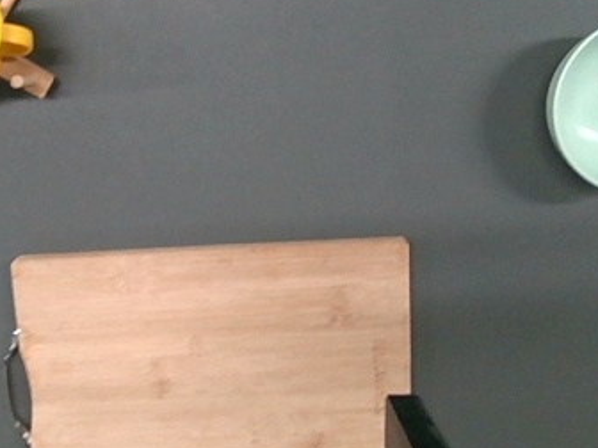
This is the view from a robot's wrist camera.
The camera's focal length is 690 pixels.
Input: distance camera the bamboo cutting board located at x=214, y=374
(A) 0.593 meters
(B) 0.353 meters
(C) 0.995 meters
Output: A
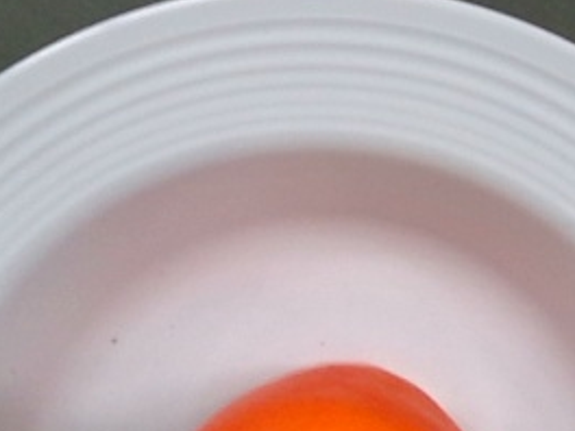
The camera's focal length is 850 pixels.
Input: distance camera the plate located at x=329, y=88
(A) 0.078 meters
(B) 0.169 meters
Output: B
